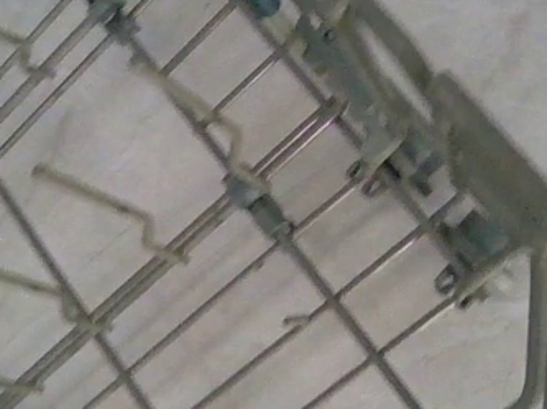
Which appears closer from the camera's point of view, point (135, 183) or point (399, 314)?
point (399, 314)

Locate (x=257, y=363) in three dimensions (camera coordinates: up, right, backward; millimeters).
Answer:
(-69, -7, -275)

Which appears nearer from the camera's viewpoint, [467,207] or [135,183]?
[467,207]

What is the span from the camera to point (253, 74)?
0.947 ft

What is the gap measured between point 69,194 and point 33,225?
0.083ft

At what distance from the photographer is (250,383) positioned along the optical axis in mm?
275

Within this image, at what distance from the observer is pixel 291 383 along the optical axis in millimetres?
270

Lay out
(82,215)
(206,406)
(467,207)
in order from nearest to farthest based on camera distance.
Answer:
(467,207), (206,406), (82,215)

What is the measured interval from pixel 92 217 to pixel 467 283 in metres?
0.175

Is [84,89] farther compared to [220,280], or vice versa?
[84,89]

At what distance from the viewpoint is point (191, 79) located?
300mm

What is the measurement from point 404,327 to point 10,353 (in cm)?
19.5

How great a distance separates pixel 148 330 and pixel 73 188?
0.260 ft

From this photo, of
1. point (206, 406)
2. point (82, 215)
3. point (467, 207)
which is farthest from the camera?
point (82, 215)

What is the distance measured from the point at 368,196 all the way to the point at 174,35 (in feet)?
0.390

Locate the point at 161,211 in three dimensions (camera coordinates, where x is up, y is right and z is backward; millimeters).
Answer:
(-3, -52, -298)

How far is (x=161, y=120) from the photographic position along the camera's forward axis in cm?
30.2

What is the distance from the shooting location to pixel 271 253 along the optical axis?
0.280 metres

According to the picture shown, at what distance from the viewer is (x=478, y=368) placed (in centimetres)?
24.8

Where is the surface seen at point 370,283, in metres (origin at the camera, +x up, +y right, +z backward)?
(-0.033, 0.040, -0.265)

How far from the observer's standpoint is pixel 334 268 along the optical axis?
0.270m

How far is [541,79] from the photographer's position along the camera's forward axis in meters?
0.254

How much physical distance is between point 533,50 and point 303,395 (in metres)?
0.166
